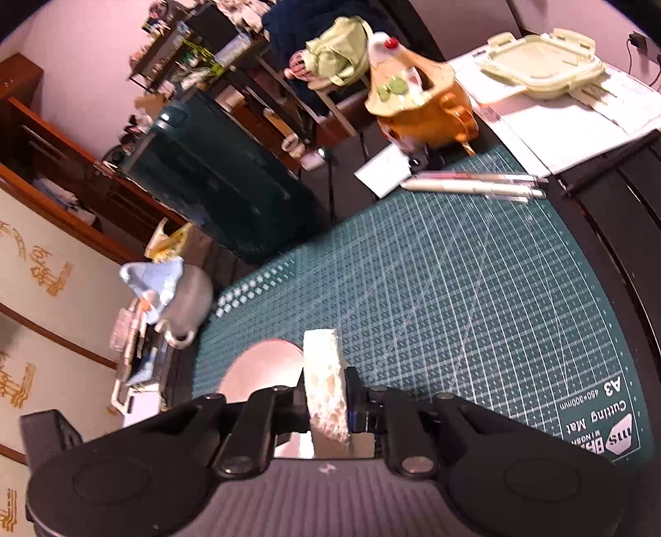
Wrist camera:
Work out how far the spot at <110, 252> is from the camera's viewpoint. Reply in plain English.
The camera sees the spot at <110, 252> at a depth of 166.1 centimetres.
Depth estimate for the sponge at <324, 388>, please. Reply in plain English.
The camera sees the sponge at <324, 388> at a depth of 9.9 centimetres.
I want to know how far the sponge at <324, 388> is from the spot at <110, 252>. Reply in plain English.
The sponge at <324, 388> and the spot at <110, 252> sit about 216.0 centimetres from each other.
Give the depth of the spot at <275, 88> relative to the camera. Reply in plain English.
In this image, the depth of the spot at <275, 88> is roughly 161.8 centimetres.
Which is further into the scene, the spot at <227, 192> or the spot at <580, 294>? Reply in plain English.
Comparing the spot at <580, 294> and the spot at <227, 192>, the more distant object is the spot at <227, 192>.
From where this photo was taken, how far away is the spot at <380, 205>? Reply in plain English.
The camera sees the spot at <380, 205> at a depth of 31.8 centimetres.
